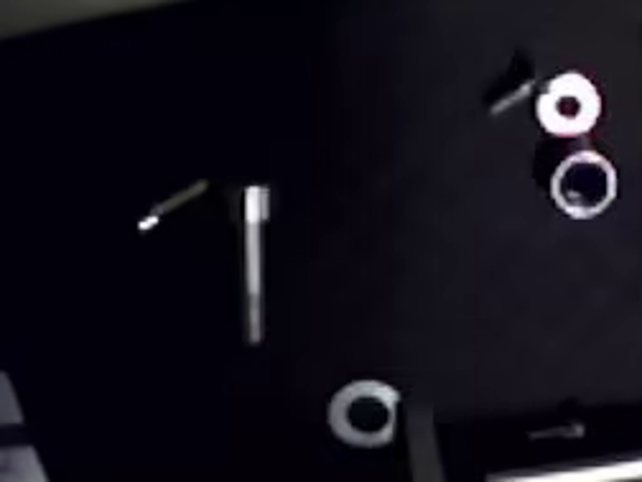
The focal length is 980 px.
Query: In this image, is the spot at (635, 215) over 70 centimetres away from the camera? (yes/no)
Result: no
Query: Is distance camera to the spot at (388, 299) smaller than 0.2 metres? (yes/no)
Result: no
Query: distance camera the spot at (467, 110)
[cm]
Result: 25.8 centimetres
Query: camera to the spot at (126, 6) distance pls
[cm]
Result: 25.5 centimetres
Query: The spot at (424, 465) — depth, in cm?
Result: 13.8 centimetres
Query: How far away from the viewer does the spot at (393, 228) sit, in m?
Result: 0.271 metres
